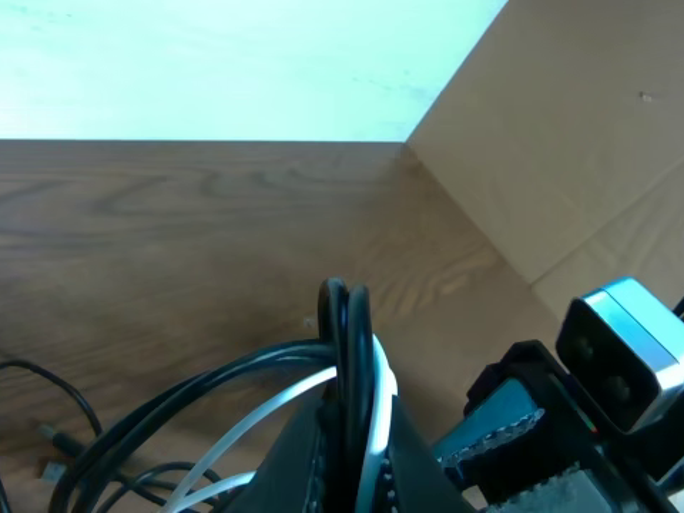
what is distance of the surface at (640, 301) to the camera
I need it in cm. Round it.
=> Approximately 15 centimetres.
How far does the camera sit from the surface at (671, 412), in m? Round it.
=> Approximately 0.15 metres.
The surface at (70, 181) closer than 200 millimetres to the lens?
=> no
